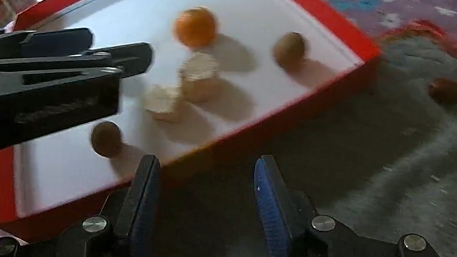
Measured from the camera's view, what's the offset of the beige chunk at [201, 84] from the orange at [195, 27] in left/right, up/down and forward/back?
0.4cm right, 4.1cm down, 2.6cm back
In terms of width, is the beige chunk larger than 4cm?
no
